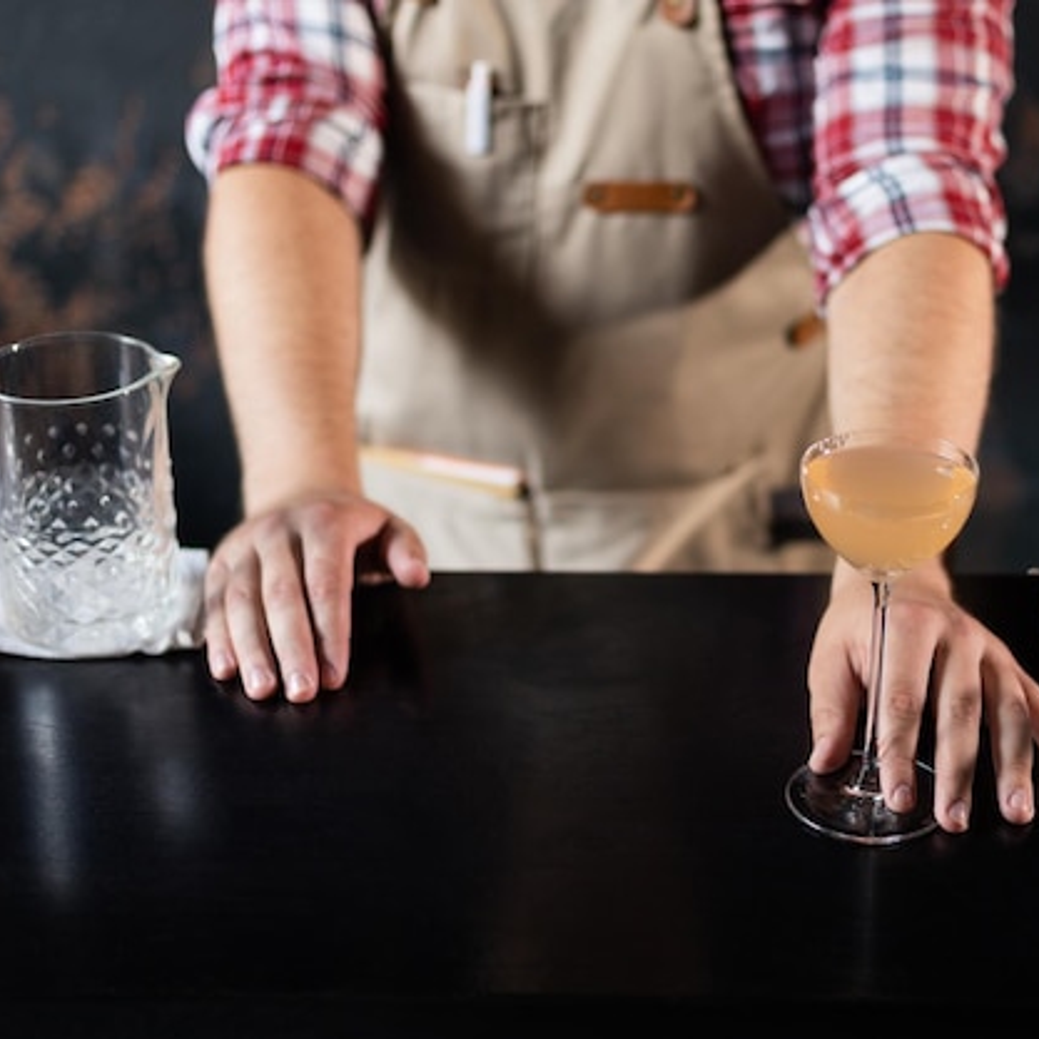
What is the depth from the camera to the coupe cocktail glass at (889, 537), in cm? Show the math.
Edge pixels: (891, 438), (870, 844)
Physical size parallel to the image plane ≈ 26.1 cm
Size in the image = √((891 − 870)² + (844 − 438)²) = 407 px
Focal length ≈ 1930 px
Depth = focal length × physical size ÷ size in the image = 1930 × 26.1 ÷ 407 = 123.8 cm
